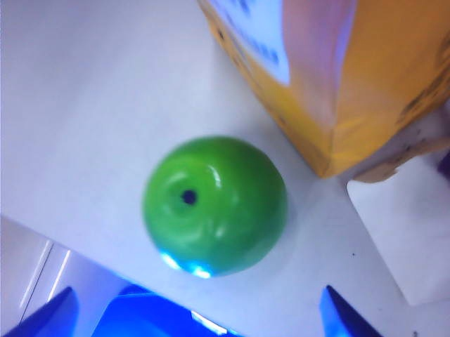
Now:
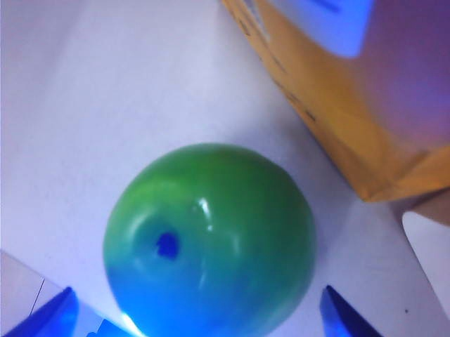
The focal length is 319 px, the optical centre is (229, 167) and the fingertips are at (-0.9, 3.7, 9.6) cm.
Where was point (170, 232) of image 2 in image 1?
[190, 189]
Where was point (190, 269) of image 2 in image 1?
[204, 211]
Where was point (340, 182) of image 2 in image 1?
[305, 167]
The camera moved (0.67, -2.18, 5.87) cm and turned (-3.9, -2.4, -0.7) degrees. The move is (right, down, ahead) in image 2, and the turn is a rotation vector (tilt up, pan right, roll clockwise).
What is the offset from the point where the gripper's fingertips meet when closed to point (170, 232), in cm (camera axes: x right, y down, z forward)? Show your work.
Same point in image 1: (190, 189)
Lens distortion: small
With the camera's turn undone = (190, 189) rotated by (3.9, 2.4, 0.7) degrees = (203, 167)
Shift in y = 167 − 232 = -65 px
Pixels from centre = 167 − 167 = 0 px
Depth = (focal length × move down − pixels from centre × move ahead) ÷ shift = (319 × (-2.18) − 0 × 5.87) ÷ (-65) = (-695.42 − 0) ÷ (-65) = -695.42 ÷ (-65) = 10.7 cm
Right of the camera = (x − centre x) × depth ÷ focal length = (170 − 229) × 10.7 ÷ 319 = -2.0 cm
Down from the camera = (y − centre y) × depth ÷ focal length = (232 − 167) × 10.7 ÷ 319 = 2.2 cm
Offset = (right, down, depth) − fingertips = (-2.0, 2.2, 10.7) − (-0.9, 3.7, 9.6) = (-1.1, -1.5, 1.1) cm
If I closed now, would that point be between the fingertips? no
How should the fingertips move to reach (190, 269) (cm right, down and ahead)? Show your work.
Same point in image 1: (204, 211)
Lens distortion: small
With the camera's turn undone = (204, 211) rotated by (3.9, 2.4, 0.7) degrees = (217, 189)
Shift in y = 189 − 269 = -80 px
Pixels from centre = 189 − 167 = 22 px
Depth = (focal length × move down − pixels from centre × move ahead) ÷ shift = (319 × (-2.18) − 22 × 5.87) ÷ (-80) = (-695.42 − 129.14) ÷ (-80) = -824.56 ÷ (-80) = 10.3 cm
Right of the camera = (x − centre x) × depth ÷ focal length = (190 − 229) × 10.3 ÷ 319 = -1.3 cm
Down from the camera = (y − centre y) × depth ÷ focal length = (269 − 167) × 10.3 ÷ 319 = 3.3 cm
Offset = (right, down, depth) − fingertips = (-1.3, 3.3, 10.3) − (-0.9, 3.7, 9.6) = (-0.4, -0.4, 0.7) cm
If I closed now, would that point be between the fingertips? maybe
